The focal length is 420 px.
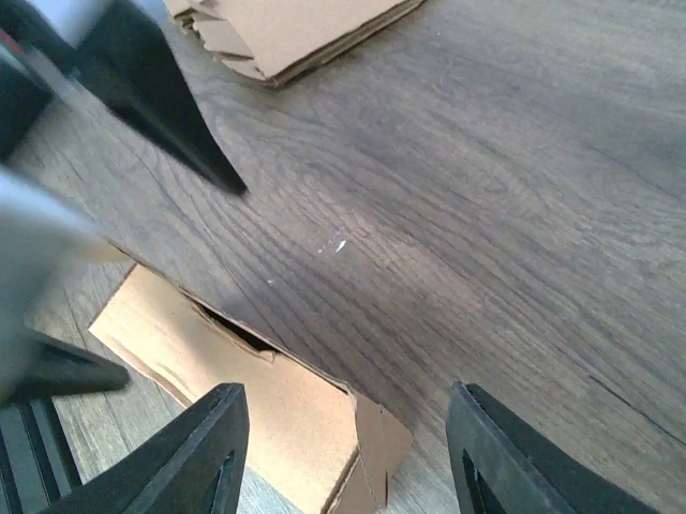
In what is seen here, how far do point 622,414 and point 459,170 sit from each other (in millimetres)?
199

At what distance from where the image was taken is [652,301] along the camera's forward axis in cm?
25.0

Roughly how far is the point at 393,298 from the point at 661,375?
6.37 inches

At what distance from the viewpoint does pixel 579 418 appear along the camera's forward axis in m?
0.234

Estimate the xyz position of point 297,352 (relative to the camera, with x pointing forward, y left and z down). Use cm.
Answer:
(30.3, 3.2, 6.9)

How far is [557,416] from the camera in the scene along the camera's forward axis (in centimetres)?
23.7

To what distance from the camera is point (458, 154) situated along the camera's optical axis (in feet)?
1.124

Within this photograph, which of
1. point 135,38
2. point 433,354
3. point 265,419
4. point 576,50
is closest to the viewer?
point 135,38

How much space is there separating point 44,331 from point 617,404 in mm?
461

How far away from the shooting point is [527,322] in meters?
0.266

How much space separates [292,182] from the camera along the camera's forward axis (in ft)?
1.254

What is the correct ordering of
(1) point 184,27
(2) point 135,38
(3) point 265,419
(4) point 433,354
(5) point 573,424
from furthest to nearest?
(1) point 184,27 > (4) point 433,354 > (5) point 573,424 > (3) point 265,419 > (2) point 135,38

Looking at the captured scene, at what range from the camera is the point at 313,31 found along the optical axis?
17.62 inches

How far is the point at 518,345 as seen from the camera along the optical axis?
0.261 meters

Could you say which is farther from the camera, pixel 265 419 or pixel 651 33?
pixel 651 33

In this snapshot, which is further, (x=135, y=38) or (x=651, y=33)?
(x=651, y=33)

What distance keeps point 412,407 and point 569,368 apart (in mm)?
97

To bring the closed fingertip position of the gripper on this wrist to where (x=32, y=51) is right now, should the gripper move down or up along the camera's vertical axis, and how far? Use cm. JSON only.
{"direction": "up", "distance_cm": 9.1}

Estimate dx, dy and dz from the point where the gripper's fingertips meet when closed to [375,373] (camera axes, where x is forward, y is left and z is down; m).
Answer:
(0.185, -0.022, 0.043)

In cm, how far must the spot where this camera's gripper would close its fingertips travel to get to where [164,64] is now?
11.9

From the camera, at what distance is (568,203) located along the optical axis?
29.4cm

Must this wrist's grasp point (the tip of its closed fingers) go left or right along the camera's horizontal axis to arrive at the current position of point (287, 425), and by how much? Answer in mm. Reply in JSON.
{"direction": "left", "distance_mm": 25}

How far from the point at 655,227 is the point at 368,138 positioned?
229 mm

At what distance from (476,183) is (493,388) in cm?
15.5

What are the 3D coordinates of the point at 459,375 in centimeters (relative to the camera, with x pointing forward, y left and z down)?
(26.4, -7.5, 7.5)

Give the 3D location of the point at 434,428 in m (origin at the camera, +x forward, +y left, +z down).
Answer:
(0.254, -0.057, 0.105)
